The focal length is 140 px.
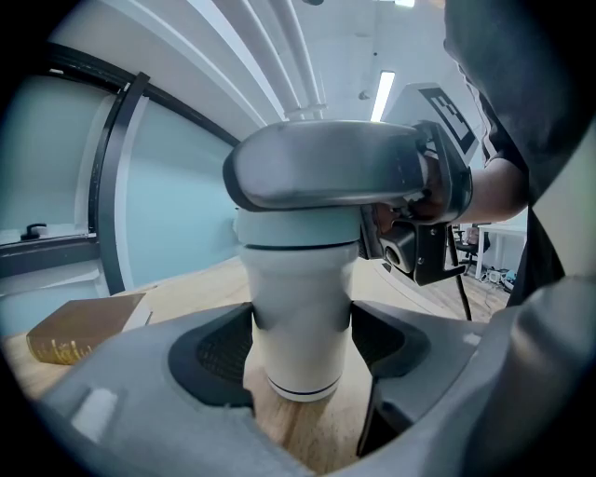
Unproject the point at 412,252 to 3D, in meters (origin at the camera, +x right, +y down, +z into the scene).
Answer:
(0.092, 0.013, 0.097)

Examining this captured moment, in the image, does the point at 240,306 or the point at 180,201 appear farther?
the point at 180,201

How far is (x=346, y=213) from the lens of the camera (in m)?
0.065

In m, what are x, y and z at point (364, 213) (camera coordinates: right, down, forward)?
(0.070, -0.026, 0.143)

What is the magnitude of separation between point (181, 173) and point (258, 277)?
1.118 m

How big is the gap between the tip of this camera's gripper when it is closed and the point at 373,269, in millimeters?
438

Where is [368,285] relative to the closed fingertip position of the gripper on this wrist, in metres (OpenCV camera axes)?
(0.178, 0.078, 0.242)

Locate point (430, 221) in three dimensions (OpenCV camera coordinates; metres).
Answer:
(0.100, -0.012, 0.085)

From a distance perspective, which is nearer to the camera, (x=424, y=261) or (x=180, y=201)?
(x=424, y=261)

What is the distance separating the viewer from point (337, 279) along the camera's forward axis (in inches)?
2.71

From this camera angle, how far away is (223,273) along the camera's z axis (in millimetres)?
496

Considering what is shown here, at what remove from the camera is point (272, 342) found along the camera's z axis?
0.249 ft

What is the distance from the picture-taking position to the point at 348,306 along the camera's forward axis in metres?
0.081

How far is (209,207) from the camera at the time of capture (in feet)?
3.271

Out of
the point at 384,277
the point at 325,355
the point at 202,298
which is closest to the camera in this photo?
the point at 325,355

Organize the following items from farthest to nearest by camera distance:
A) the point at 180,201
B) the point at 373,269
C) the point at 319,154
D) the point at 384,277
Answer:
the point at 180,201 > the point at 373,269 > the point at 384,277 > the point at 319,154

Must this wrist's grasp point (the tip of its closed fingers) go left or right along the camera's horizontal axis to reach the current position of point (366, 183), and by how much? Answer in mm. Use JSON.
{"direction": "right", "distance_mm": 19}

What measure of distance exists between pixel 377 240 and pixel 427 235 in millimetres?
58

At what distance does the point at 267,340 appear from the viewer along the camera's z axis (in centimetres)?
7.8

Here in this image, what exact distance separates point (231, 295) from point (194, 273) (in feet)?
0.993

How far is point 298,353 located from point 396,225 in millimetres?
133

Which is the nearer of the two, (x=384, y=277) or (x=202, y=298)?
(x=202, y=298)

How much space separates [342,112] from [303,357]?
11.706ft

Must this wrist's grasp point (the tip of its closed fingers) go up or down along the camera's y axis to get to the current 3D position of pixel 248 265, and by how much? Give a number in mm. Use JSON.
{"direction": "up", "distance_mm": 38}

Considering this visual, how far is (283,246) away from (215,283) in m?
0.450

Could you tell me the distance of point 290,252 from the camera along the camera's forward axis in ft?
0.202

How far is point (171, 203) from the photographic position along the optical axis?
69.0 centimetres
